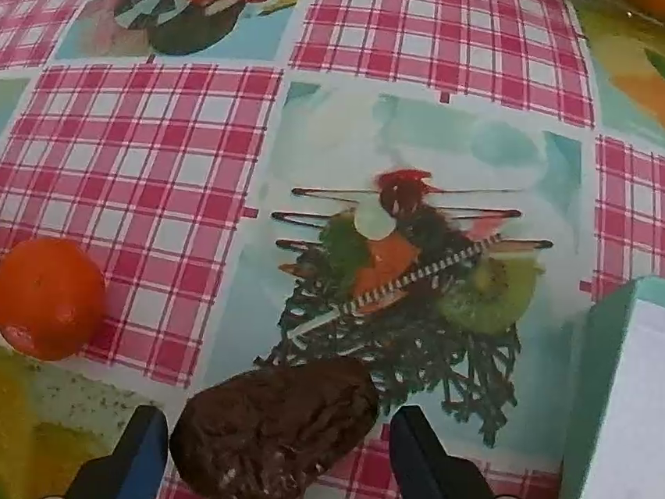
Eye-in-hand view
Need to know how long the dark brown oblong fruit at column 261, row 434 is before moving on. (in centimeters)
Roughly 5.5cm.
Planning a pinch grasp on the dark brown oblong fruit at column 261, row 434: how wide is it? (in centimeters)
Roughly 3.4cm.
